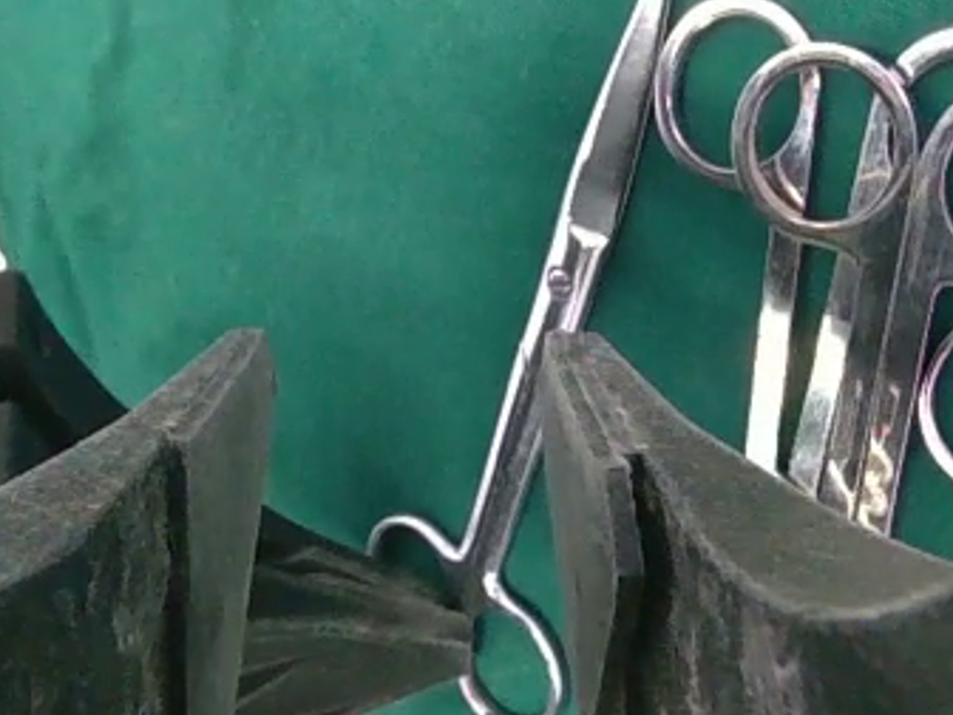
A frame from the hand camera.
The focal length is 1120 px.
Input: If the thin silver instrument at (724, 9) tows the scissors at (472, 563) behind it, which way is the pair heading in the image, right or left?
Output: right
Input: Taking image rows numbered from the bottom, is the row of the thin silver instrument at (724, 9) minus the row of the scissors at (472, 563) positive or negative?
Output: positive
Input: If crop_x is updated from the scissors at (472, 563)'s center x to the thin silver instrument at (724, 9)'s center x, does the crop move toward the right or left?
Output: right
